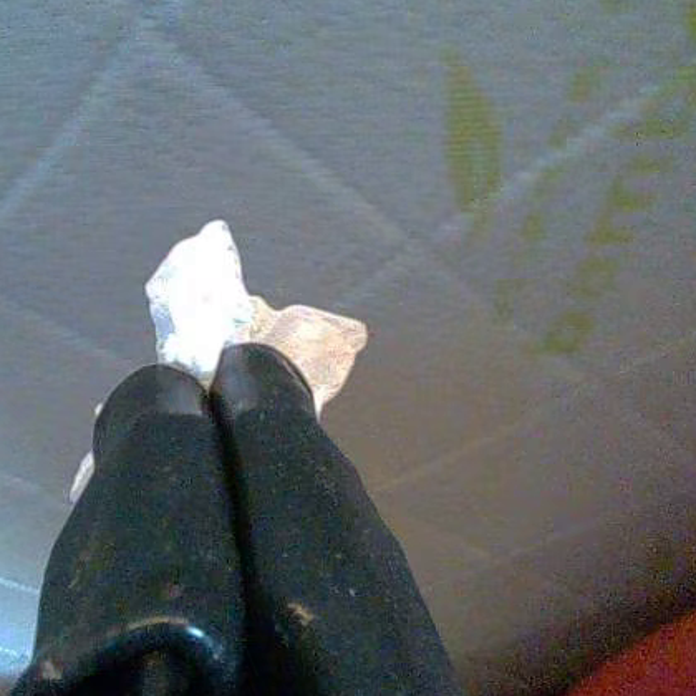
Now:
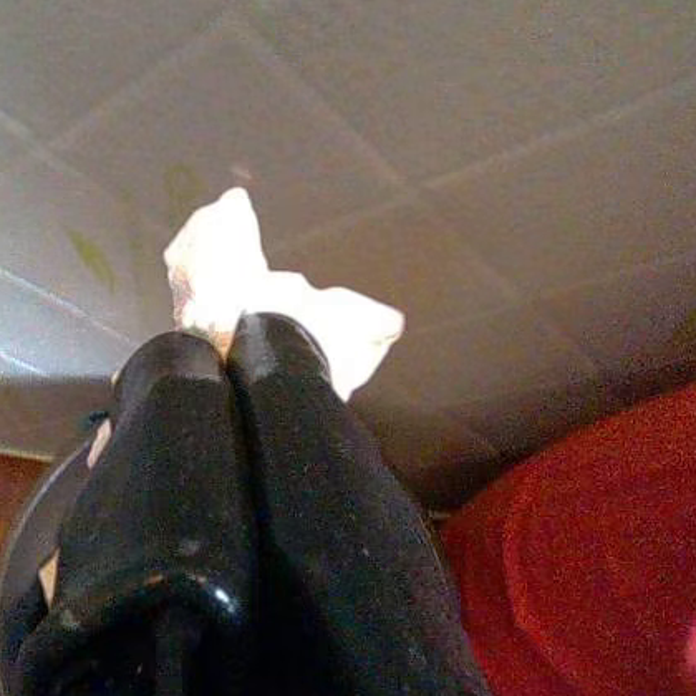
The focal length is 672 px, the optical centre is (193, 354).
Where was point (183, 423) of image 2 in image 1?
on the gripper
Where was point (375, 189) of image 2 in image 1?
hidden
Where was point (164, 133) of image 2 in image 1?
hidden
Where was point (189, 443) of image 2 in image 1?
on the gripper
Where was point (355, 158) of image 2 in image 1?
hidden
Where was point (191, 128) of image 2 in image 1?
hidden
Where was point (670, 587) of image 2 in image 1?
out of view
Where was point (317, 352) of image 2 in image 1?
on the gripper
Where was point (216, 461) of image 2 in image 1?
on the gripper
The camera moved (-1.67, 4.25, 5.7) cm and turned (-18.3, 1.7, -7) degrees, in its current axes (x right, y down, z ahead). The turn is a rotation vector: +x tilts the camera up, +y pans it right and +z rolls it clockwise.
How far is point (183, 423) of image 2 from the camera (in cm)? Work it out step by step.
Same point in image 1: it moves with the camera, so can't triangulate
Depth by eye ~ 6.4 cm
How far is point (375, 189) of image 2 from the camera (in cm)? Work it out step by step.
Same point in image 1: hidden, so can't triangulate
Depth by eye ~ 27.3 cm
